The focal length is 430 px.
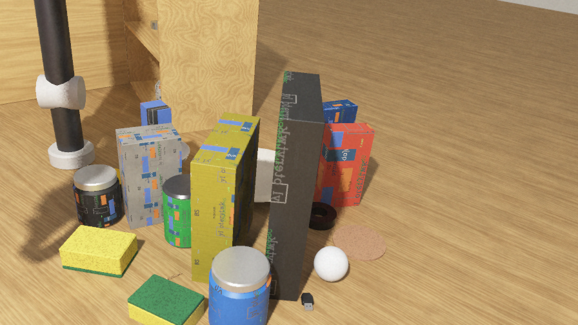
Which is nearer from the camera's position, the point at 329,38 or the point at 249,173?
the point at 249,173

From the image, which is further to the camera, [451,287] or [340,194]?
[340,194]

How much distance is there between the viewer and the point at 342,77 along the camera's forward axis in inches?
65.60

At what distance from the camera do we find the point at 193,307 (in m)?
0.59

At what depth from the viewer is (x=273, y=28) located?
2269 mm

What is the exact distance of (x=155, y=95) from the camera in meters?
1.27

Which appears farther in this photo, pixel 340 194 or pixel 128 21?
pixel 128 21

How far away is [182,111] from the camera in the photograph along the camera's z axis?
3.599ft

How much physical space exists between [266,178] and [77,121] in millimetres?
413

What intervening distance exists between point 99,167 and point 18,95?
0.60m

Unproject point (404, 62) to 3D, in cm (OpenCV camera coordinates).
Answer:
(51.6, -44.7, 194.5)

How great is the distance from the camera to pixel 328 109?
0.91 metres

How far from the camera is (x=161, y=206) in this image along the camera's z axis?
30.84 inches

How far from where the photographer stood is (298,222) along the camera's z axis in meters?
0.59

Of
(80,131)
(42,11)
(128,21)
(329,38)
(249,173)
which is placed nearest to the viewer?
(249,173)

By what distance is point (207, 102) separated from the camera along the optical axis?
1120 mm

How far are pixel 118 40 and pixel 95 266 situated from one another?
85.1 centimetres

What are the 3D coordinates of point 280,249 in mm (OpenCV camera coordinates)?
(-12, 124, 619)

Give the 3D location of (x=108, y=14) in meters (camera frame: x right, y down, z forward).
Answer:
(-0.520, -0.427, 1.250)

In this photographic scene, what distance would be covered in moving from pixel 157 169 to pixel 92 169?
0.12 m

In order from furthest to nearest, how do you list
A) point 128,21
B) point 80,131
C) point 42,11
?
point 128,21 → point 80,131 → point 42,11

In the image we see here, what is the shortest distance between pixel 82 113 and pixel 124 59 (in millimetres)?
258

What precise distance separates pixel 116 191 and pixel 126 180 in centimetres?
5.1
